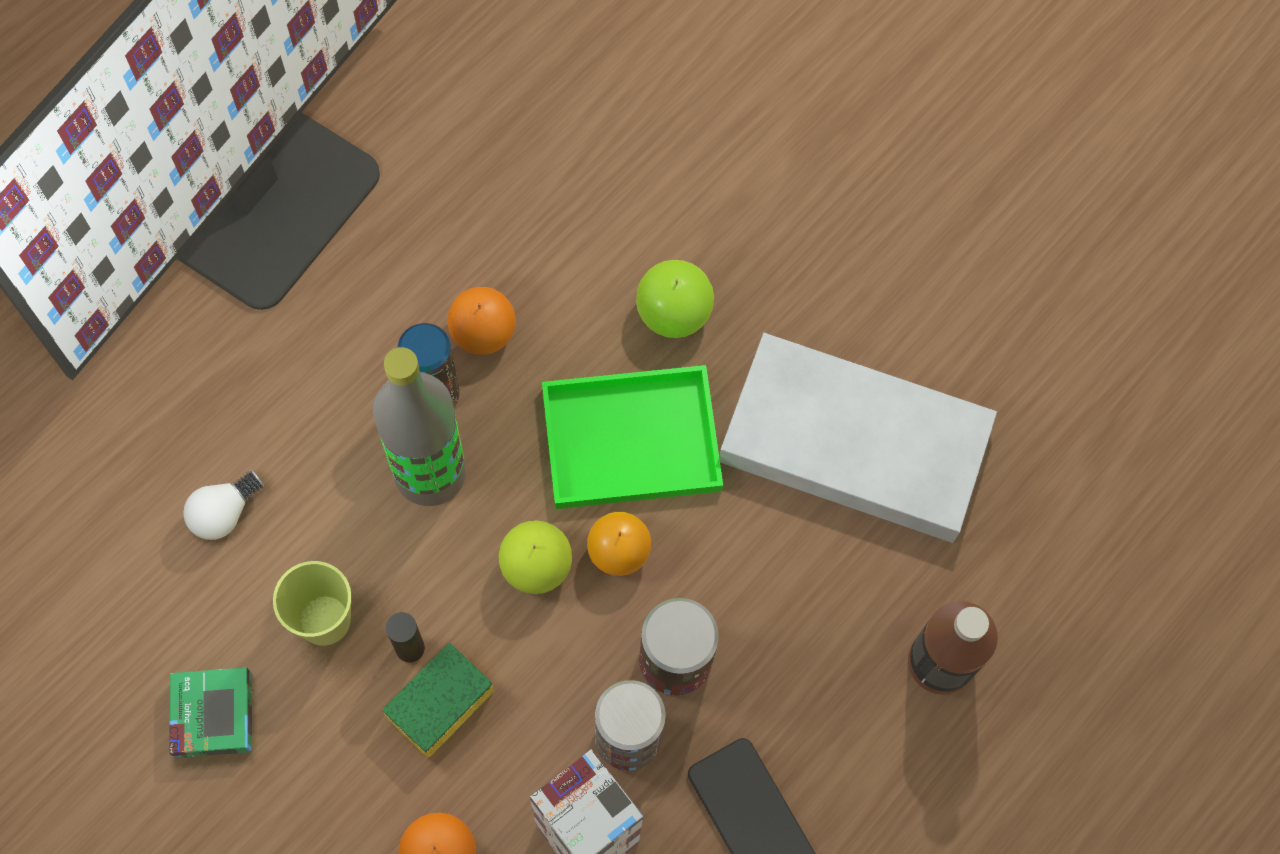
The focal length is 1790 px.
how far between the tray seen at <631, 437> and the can seen at <678, 646>
Give it in feet. 1 foot
Measured side to side, is the sponge seen at <438, 700> larger than 0.4 feet? Nope
Planning a pinch grasp: is the can seen at <678, 646> narrower than the 0.11 feet finger gap? Nope
